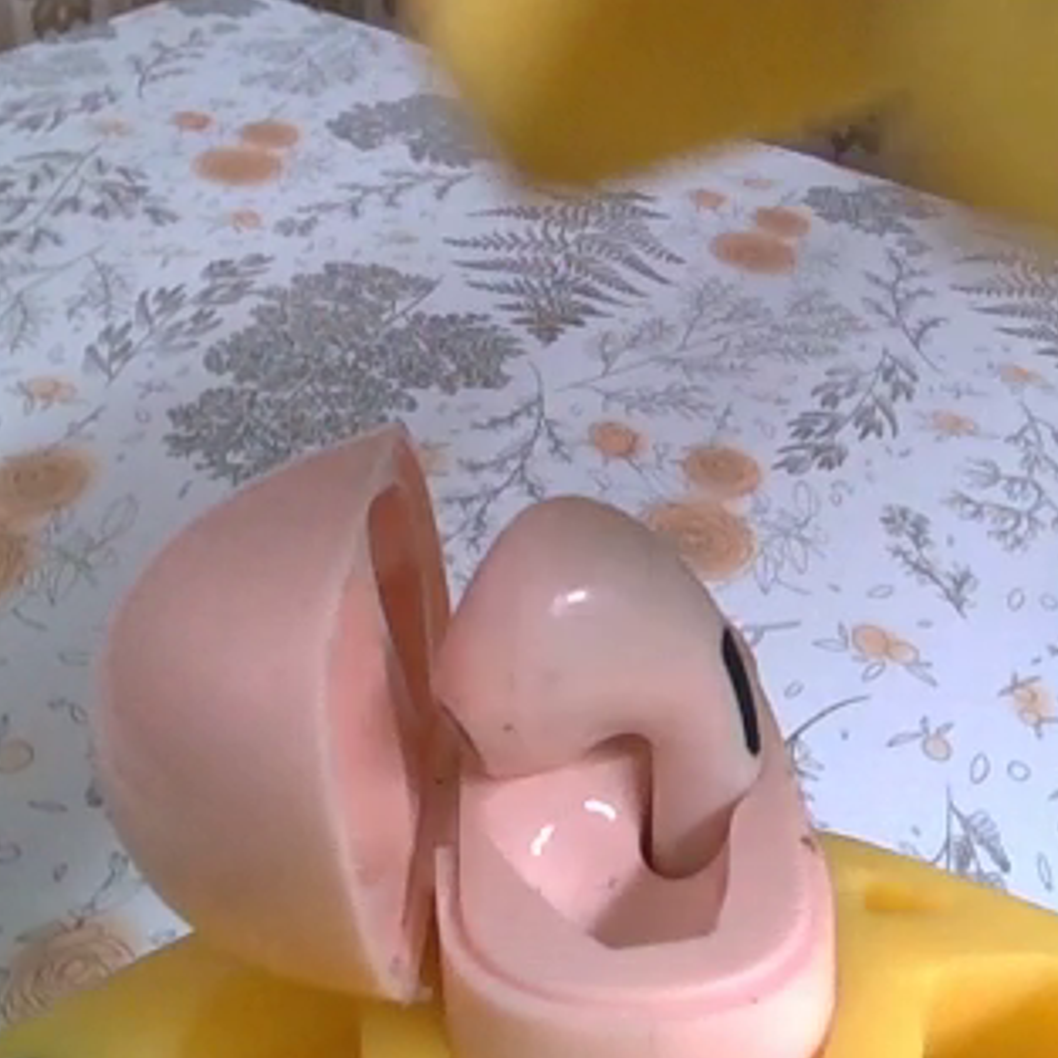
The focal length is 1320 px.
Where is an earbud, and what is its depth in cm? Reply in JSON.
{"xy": [583, 640], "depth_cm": 7.2}
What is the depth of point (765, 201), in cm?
65.5
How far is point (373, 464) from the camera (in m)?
0.080
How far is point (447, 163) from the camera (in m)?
0.639
